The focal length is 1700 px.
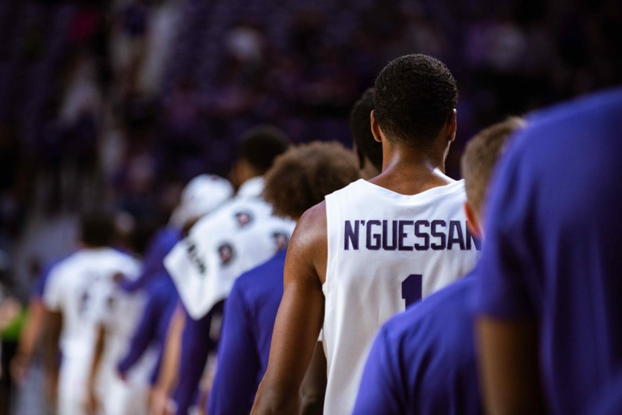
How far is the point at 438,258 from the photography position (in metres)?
4.28

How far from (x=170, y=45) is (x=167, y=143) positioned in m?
6.93

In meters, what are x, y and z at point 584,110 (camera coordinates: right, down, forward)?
(0.37, -0.13, 2.29)

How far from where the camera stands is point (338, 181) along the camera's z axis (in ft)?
18.8

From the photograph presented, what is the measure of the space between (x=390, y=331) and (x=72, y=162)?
2209 centimetres

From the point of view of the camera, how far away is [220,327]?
8.37 metres

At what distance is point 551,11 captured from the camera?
24.5 meters

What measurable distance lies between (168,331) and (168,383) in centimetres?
73

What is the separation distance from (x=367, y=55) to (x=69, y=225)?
5.11 meters

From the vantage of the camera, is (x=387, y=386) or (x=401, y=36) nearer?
(x=387, y=386)

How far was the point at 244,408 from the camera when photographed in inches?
233

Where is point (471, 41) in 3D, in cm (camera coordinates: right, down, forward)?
(224, -232, 2378)

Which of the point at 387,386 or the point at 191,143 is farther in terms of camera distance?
the point at 191,143

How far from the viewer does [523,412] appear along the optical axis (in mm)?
2490

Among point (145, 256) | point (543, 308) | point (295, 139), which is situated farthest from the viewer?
point (295, 139)

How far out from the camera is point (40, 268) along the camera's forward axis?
23.5 metres

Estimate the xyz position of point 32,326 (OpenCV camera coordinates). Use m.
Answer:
(-2.23, 0.96, 13.69)

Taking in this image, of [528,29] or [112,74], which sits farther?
[112,74]

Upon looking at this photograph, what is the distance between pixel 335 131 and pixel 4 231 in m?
5.10

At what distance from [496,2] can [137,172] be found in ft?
21.4

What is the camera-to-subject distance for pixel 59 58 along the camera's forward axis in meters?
28.8

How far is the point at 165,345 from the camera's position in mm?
10711

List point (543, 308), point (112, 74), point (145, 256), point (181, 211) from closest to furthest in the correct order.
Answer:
point (543, 308)
point (181, 211)
point (145, 256)
point (112, 74)
